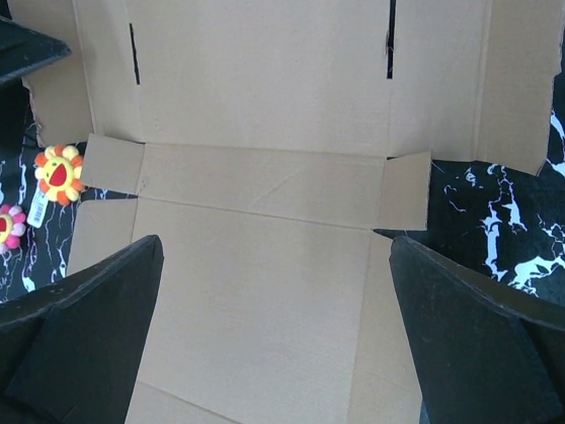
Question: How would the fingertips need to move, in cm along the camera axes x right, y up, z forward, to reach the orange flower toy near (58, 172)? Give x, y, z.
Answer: (-25.2, 4.2, 30.2)

